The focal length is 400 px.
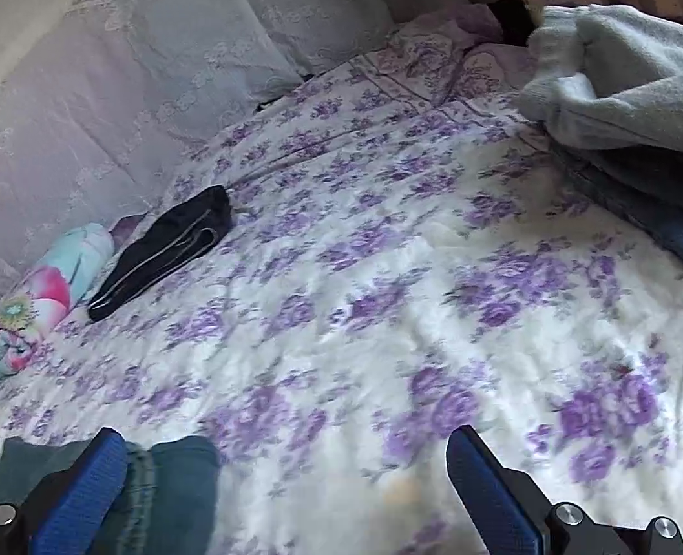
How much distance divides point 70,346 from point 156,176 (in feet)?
1.559

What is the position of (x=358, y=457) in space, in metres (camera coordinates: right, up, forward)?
(0.008, -0.071, 0.147)

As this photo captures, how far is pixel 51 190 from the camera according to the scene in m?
0.790

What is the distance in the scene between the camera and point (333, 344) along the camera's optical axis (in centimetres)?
22.4

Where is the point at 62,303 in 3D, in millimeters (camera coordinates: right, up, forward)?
(-525, -37, 622)

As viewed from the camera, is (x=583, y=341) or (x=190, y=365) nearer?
(x=583, y=341)

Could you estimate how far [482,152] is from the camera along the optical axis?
37.2cm

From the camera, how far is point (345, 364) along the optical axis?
204 mm

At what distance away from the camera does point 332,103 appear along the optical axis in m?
0.710

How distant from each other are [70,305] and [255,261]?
506 mm

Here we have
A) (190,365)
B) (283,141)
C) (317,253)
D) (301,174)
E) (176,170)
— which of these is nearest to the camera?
(190,365)

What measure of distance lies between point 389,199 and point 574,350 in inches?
10.44

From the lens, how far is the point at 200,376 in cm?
25.9

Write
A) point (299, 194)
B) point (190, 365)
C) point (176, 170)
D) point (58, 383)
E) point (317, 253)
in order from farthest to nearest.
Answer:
point (176, 170)
point (299, 194)
point (58, 383)
point (317, 253)
point (190, 365)

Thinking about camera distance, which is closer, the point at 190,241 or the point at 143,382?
the point at 143,382

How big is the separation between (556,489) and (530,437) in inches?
0.89

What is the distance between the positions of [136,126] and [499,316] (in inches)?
34.31

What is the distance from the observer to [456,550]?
96mm

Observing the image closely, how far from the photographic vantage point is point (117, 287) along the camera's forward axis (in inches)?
20.95

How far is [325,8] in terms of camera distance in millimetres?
690

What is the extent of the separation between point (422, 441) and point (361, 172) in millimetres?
403

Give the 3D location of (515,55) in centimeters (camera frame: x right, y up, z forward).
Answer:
(29.8, 37.0, 54.3)

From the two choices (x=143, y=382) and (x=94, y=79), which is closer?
(x=143, y=382)
